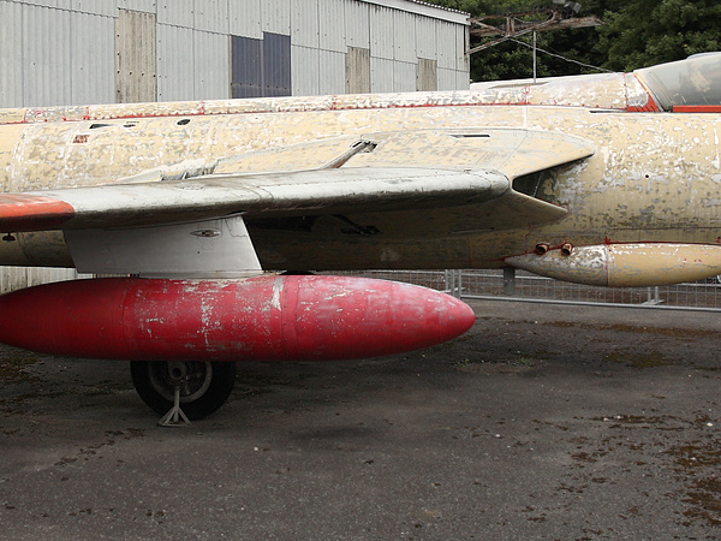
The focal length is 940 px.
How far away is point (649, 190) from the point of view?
7770 millimetres

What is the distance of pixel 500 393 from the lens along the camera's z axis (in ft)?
26.8

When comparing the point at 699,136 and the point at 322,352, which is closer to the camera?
the point at 322,352

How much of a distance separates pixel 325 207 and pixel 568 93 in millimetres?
3069

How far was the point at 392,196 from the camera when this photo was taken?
21.2 ft

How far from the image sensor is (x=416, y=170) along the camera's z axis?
277 inches

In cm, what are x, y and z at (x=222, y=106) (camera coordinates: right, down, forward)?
(-127, -151, 848)

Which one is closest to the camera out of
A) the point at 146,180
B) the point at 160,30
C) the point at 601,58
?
the point at 146,180

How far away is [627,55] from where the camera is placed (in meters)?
45.7

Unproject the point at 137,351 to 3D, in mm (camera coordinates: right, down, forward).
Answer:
(-1489, 532, 6206)

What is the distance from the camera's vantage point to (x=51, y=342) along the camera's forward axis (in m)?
6.31

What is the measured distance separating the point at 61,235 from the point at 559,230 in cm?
417

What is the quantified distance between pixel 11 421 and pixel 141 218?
7.60ft

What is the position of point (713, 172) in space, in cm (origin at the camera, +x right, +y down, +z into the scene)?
(277, -80, 776)

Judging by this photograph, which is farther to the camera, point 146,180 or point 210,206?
point 146,180

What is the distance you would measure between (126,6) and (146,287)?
1043 centimetres

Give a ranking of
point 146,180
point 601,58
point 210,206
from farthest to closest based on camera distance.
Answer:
point 601,58 → point 146,180 → point 210,206

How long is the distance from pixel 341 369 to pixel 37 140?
3588 millimetres

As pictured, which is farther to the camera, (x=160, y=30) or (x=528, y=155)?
(x=160, y=30)

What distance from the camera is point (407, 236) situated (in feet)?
26.5

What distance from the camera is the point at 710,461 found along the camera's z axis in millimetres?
6296

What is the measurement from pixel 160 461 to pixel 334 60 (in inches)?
599

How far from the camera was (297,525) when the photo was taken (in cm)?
503
